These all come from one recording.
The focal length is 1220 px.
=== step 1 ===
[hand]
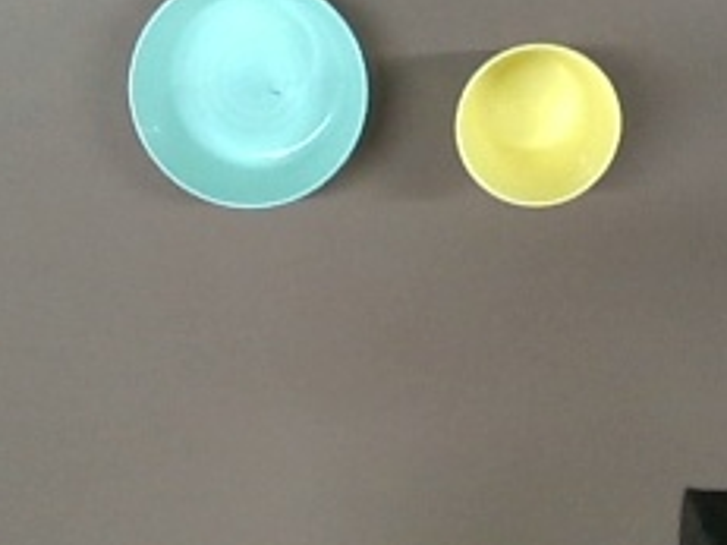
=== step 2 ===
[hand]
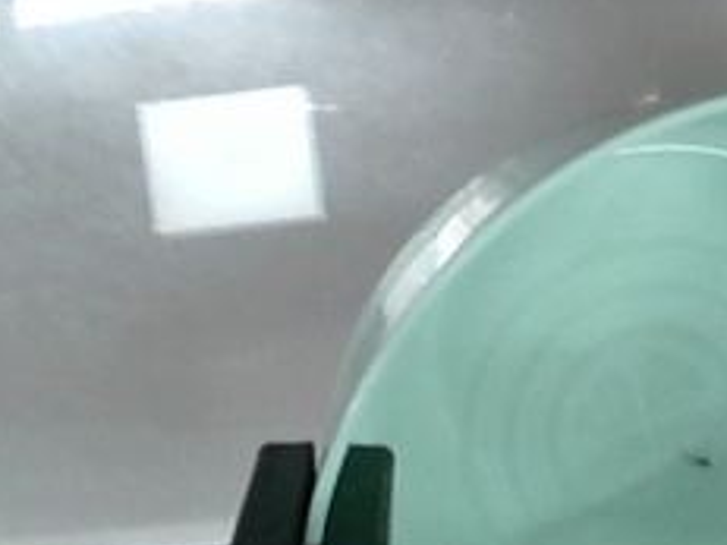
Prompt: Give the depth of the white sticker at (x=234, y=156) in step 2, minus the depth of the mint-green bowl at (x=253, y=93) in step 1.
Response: -12.7 inches.

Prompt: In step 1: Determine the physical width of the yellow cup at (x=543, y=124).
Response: 3.2 inches.

